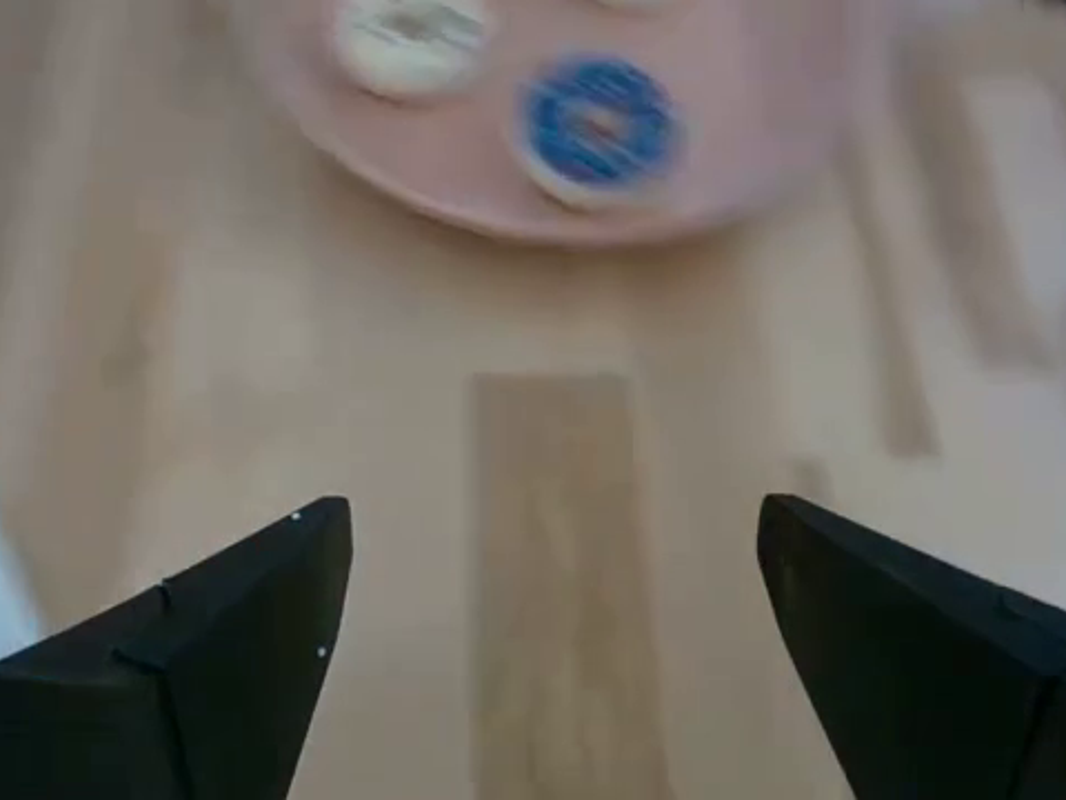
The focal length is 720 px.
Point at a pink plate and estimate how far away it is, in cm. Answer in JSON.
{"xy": [765, 65], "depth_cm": 23.6}
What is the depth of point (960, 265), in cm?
22.4
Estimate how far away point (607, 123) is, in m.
0.21
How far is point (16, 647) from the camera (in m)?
0.17
